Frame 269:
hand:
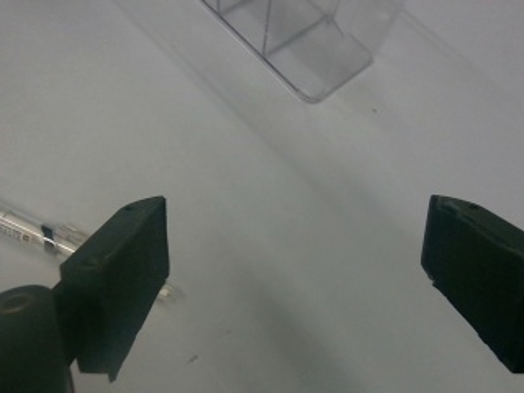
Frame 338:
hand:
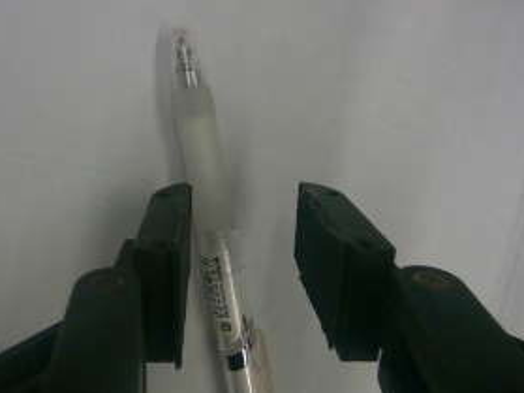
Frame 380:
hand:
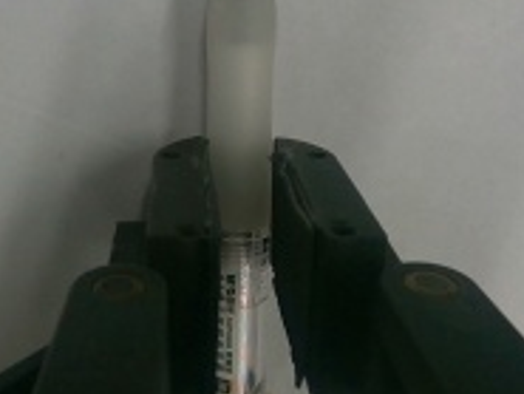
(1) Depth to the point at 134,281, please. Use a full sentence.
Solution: Relative to the camera, the point at 134,281 sits at a depth of 7.1cm.
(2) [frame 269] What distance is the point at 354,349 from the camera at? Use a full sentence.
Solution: The camera sees the point at 354,349 at a depth of 16.1cm.
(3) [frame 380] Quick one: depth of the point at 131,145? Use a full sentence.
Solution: Along the camera's viewing axis, the point at 131,145 is 10.7cm out.
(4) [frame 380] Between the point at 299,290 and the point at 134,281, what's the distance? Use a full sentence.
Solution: The actual distance between the point at 299,290 and the point at 134,281 is close to 2.3cm.
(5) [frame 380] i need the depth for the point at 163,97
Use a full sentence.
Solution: The point at 163,97 is at a depth of 10.4cm.
